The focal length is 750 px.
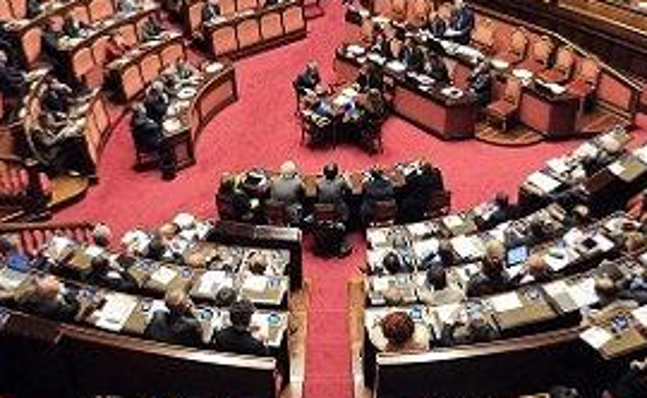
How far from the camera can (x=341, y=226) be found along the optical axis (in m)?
7.57

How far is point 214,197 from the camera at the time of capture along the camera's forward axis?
8.67 metres

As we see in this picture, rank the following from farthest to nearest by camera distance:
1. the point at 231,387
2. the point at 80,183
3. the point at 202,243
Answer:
the point at 80,183
the point at 202,243
the point at 231,387

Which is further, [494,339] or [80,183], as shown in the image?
[80,183]

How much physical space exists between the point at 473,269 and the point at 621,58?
589 centimetres

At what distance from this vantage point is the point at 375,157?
9.58 meters

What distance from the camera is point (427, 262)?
657cm

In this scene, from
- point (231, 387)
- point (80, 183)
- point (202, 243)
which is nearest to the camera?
point (231, 387)

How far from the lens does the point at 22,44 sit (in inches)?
378

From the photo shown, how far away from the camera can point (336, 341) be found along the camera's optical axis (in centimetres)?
651

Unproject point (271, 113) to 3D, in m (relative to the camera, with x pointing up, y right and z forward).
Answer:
(1.20, -0.71, 10.42)

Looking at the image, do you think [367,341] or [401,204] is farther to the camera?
[401,204]

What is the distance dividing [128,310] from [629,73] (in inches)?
314

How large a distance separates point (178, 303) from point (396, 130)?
5509 mm

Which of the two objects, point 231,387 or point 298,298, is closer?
point 231,387

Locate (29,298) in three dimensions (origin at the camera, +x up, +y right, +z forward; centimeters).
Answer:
(-68, -205, 544)

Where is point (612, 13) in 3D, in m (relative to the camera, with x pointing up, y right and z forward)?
(2.63, 4.09, 10.32)

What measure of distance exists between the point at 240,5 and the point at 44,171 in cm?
471

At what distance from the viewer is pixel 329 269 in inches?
298

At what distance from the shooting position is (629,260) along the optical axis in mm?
6014

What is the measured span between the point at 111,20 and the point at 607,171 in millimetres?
7096

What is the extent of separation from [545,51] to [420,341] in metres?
6.29

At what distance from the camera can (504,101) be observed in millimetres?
10008
